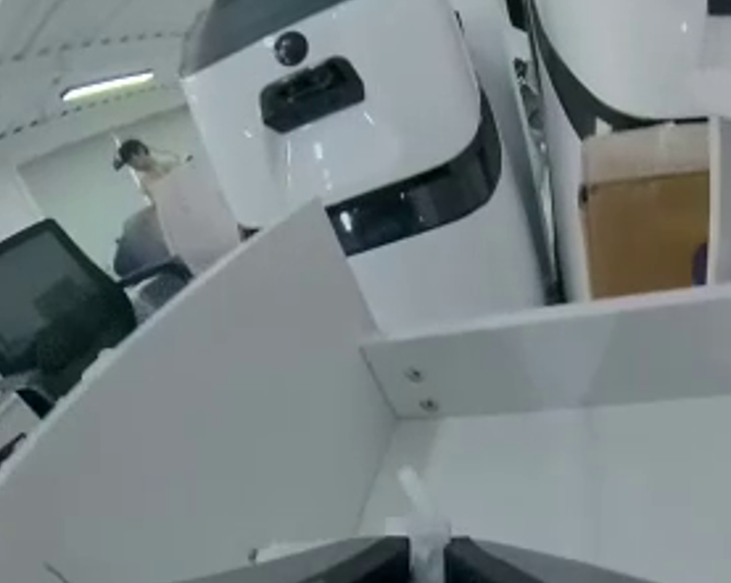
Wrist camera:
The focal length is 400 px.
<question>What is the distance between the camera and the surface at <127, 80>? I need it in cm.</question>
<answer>Along the camera's viewing axis, the surface at <127, 80> is 438.6 cm out.</answer>
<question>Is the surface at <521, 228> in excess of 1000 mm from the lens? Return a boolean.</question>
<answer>false</answer>
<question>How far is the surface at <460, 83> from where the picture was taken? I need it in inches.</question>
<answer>Measured from the camera, the surface at <460, 83> is 24.6 in away.</answer>
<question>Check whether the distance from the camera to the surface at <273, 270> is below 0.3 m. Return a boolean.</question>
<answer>true</answer>
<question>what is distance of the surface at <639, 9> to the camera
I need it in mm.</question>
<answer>Measured from the camera, the surface at <639, 9> is 398 mm away.</answer>
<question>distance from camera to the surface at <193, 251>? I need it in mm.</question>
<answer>Seen from the camera, the surface at <193, 251> lies at a depth of 1633 mm.</answer>
